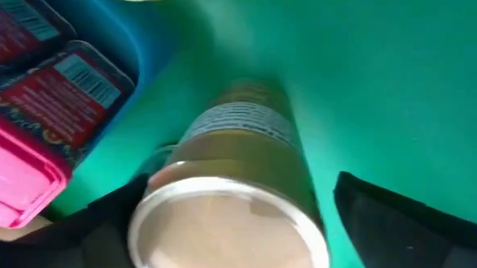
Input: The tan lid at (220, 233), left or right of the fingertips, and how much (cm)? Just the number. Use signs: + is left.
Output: 1.0
